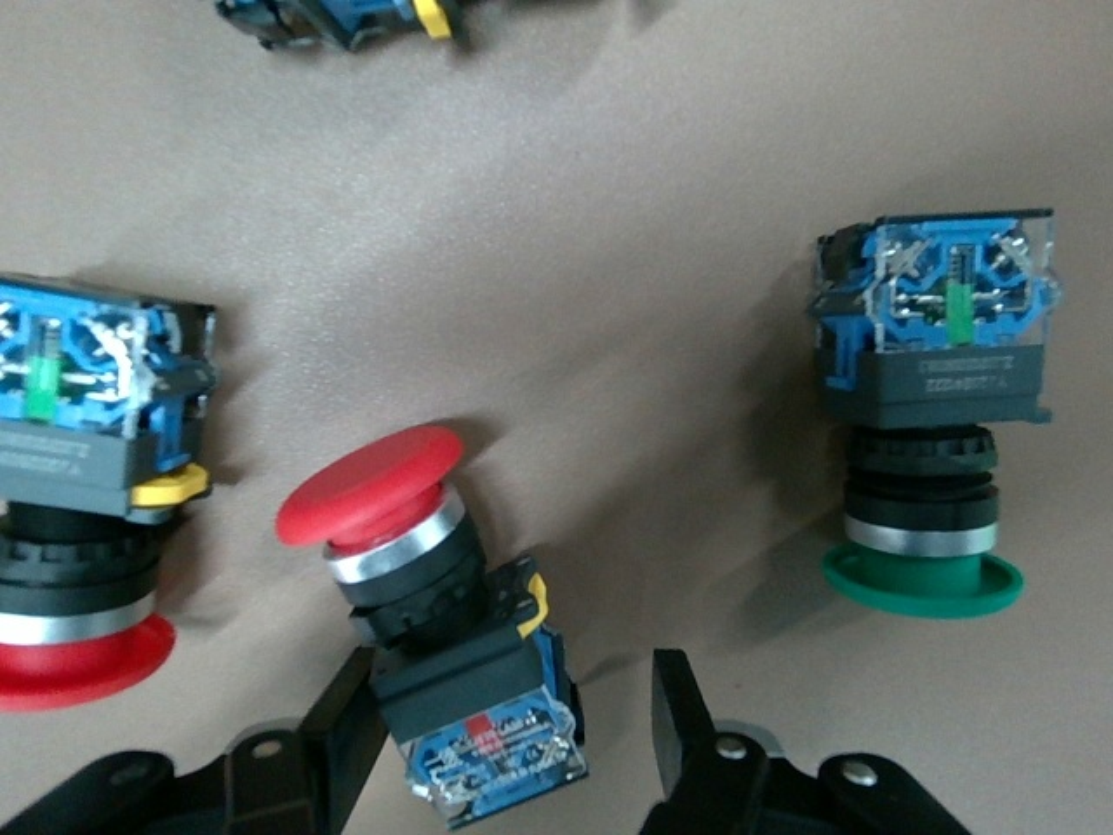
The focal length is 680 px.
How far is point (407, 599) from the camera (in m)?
0.129
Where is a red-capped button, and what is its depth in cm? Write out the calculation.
Location: (369, 496)
Edge pixels: (282, 540), (463, 450)
Apparent span = √((463 − 282)² + (540 − 450)²) = 202 px
Physical span ≈ 3.7 cm
Depth = focal length × physical span ÷ apparent span = 680 × 3.7 ÷ 202 = 12.5 cm
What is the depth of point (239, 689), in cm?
16.0
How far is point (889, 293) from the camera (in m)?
0.125
